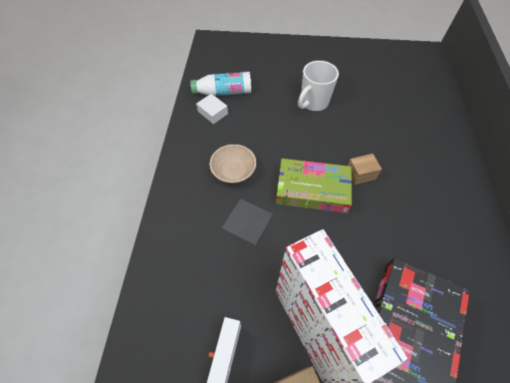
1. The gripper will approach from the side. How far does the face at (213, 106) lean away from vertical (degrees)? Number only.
90
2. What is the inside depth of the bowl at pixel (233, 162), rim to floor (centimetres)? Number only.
2.4
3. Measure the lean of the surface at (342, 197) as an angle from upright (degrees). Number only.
88
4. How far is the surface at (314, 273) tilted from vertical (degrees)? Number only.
90
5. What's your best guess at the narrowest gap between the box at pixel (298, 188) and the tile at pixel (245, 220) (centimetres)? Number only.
2.2
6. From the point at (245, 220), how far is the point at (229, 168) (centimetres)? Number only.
11.9
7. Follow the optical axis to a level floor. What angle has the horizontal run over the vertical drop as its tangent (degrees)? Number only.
30
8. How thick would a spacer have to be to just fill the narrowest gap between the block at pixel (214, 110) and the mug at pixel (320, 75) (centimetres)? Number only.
15.5
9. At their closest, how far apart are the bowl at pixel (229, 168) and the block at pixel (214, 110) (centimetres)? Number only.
9.2
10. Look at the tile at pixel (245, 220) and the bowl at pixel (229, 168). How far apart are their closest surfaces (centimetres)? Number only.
3.2
